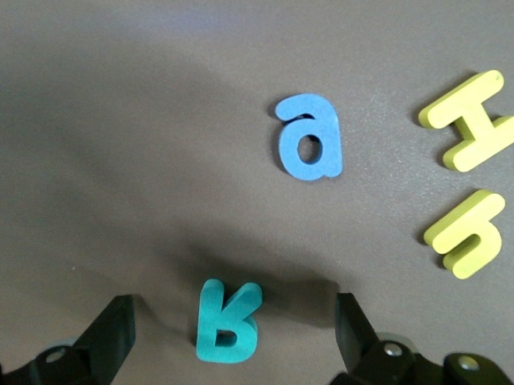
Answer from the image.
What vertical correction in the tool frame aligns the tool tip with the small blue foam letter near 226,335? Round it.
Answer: 1 centimeter down
